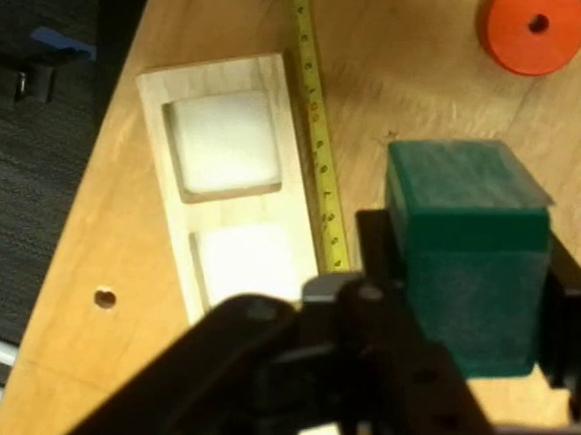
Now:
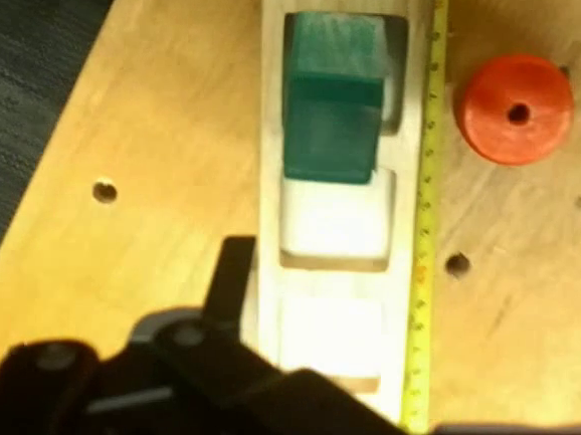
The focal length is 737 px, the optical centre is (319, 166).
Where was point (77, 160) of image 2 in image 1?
[79, 273]
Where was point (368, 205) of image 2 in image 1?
hidden
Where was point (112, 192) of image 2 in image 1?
[111, 298]
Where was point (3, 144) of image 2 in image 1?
[4, 224]
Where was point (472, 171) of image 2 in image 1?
hidden
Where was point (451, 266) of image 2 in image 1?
hidden
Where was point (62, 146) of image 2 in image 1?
[64, 262]
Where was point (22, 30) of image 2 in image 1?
[15, 114]
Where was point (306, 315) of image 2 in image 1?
hidden
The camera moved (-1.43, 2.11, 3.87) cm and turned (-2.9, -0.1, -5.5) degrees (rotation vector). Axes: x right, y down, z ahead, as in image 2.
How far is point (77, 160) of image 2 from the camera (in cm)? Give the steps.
In image 1: (79, 273)
Lens distortion: small
Corrected for the turn = (79, 273) rotated by (2.9, 0.1, 5.5) degrees = (74, 212)
Disparity in y = 212 - 160 = 52 px
Pixels from centre = 212 - 166 = 46 px
Depth = (focal length * move down - pixels from centre * move ahead) / disparity = (737 * 2.11 - 46 * 3.87) / 52 = (1555.07 - 178.02) / 52 = 1377.05 / 52 = 26.5 cm
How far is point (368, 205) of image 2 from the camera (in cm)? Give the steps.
In image 1: hidden, so can't triangulate
Depth ~ 26.5 cm
